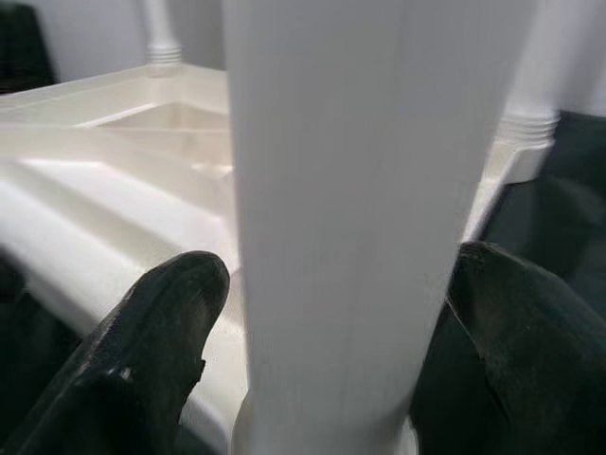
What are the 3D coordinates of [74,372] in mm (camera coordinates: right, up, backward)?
(-34, -22, -57)

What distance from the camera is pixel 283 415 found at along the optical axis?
8.4 cm

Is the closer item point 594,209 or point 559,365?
point 559,365

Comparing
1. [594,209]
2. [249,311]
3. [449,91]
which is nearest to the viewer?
[449,91]

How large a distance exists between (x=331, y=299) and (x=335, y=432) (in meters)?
0.037

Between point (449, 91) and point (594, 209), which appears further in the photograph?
point (594, 209)

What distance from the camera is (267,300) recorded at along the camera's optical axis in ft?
0.240

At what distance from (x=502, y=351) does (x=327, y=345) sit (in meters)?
0.032

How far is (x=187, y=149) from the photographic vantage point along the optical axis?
320 millimetres

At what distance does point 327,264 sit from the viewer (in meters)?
0.062

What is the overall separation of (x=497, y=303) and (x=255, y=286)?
47 mm

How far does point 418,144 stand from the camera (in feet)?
0.181

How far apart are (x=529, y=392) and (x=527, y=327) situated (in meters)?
0.011

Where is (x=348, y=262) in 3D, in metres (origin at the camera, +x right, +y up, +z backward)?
(0.008, -0.006, -0.062)

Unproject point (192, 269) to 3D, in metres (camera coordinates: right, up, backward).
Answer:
(-0.023, -0.010, -0.081)

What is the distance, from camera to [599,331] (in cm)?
6.0

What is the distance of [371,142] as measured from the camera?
0.054m

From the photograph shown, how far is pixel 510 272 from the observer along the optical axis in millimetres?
73

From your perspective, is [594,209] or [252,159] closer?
[252,159]

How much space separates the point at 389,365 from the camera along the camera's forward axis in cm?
7.6

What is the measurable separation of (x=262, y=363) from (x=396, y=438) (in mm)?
36

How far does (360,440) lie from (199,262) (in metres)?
0.053

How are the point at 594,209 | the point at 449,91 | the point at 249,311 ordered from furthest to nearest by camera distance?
the point at 594,209 > the point at 249,311 > the point at 449,91
